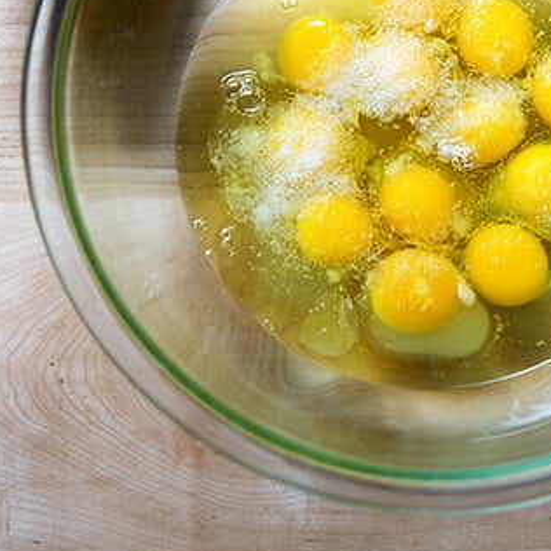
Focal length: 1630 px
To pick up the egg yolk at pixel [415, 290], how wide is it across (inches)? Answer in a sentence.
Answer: A grasp on the egg yolk at pixel [415, 290] requires a jaw opening of about 1.4 inches.
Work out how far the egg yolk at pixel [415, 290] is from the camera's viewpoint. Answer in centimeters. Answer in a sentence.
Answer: From the lens, the egg yolk at pixel [415, 290] is about 63.9 centimeters away.
